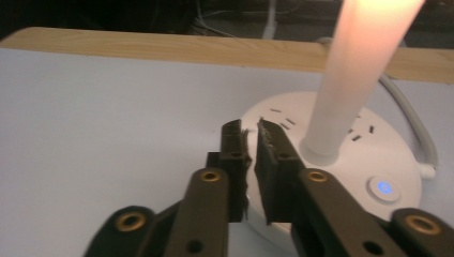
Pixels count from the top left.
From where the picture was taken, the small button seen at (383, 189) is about 5in away.
